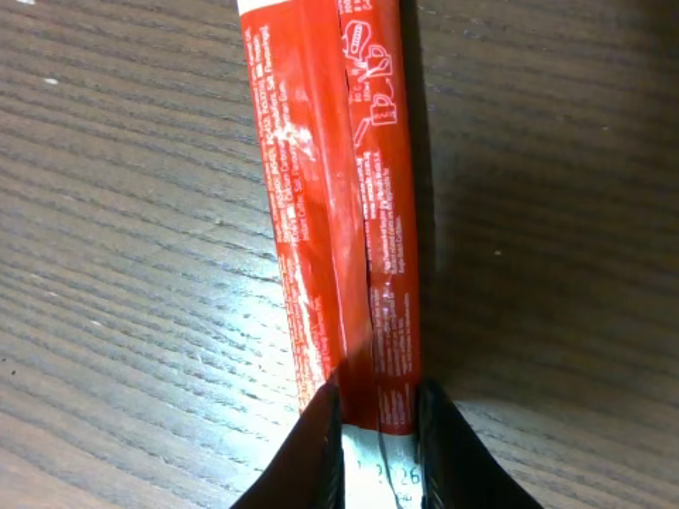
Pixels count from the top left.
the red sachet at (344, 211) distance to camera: 0.086 m
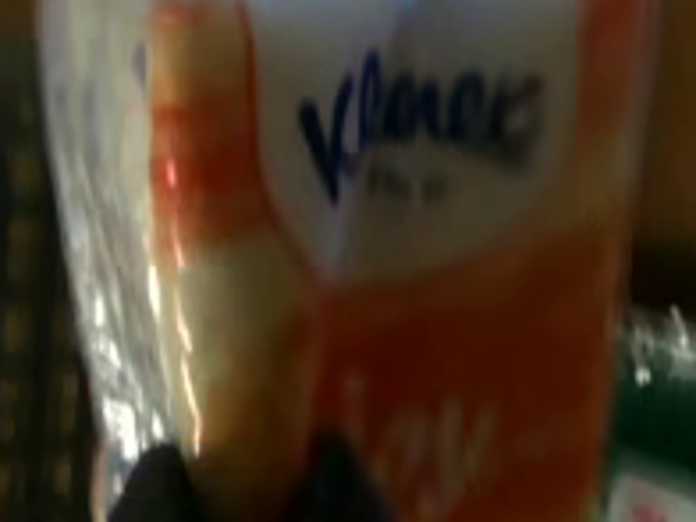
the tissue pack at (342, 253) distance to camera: 0.092 m
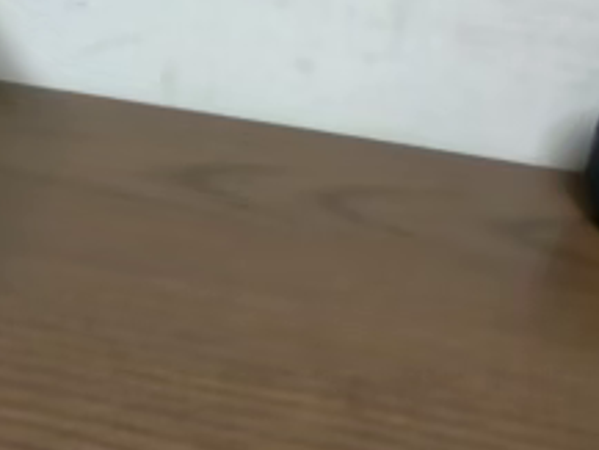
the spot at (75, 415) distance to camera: 0.338 m
